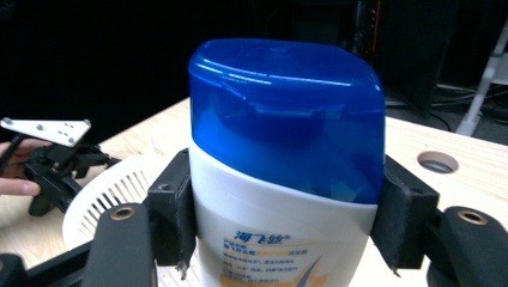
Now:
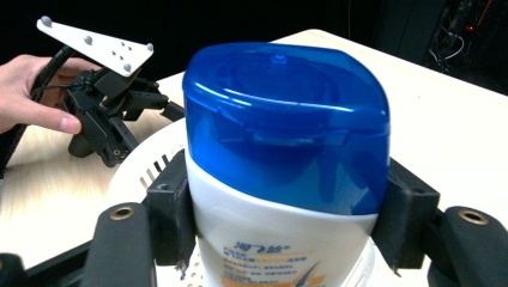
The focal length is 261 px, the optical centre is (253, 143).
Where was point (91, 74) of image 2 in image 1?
[43, 149]
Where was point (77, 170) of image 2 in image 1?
[38, 226]
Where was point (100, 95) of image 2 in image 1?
[51, 162]
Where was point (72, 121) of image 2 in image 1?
[32, 185]
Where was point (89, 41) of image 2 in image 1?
[40, 127]
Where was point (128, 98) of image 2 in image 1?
[75, 161]
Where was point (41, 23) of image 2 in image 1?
[4, 122]
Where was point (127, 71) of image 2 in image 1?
[71, 142]
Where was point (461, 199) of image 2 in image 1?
hidden
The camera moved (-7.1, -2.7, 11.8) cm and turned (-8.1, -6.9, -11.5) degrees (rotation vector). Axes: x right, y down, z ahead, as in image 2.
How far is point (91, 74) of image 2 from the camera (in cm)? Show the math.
In image 1: (43, 149)
Lens distortion: small
Without the rotation = (43, 149) rotated by (8.1, 6.9, 11.5) degrees = (94, 77)
Shift in x = 94 − 91 = 3 px, too small to triangulate
Depth ≈ 25.9 cm
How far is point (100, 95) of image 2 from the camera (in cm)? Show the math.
In image 1: (51, 162)
Lens distortion: small
Without the rotation = (51, 162) rotated by (8.1, 6.9, 11.5) degrees = (99, 90)
Shift in y = 90 − 95 = -5 px, too small to triangulate
Depth ≈ 26.3 cm
